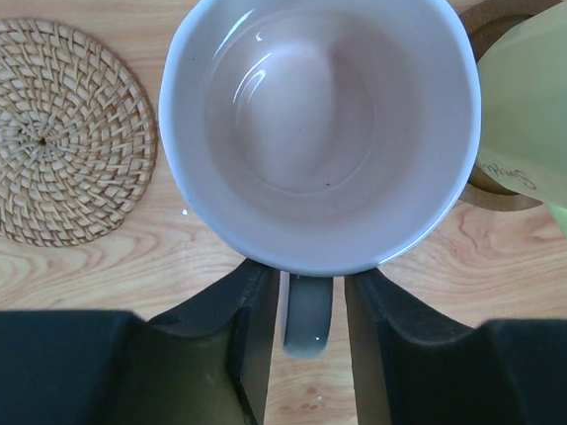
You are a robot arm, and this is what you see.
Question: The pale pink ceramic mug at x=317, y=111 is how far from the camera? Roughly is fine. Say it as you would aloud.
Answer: Six inches

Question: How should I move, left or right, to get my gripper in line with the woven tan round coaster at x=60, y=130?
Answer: Left

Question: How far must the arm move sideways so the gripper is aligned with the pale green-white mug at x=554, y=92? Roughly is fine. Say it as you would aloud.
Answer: Three inches right

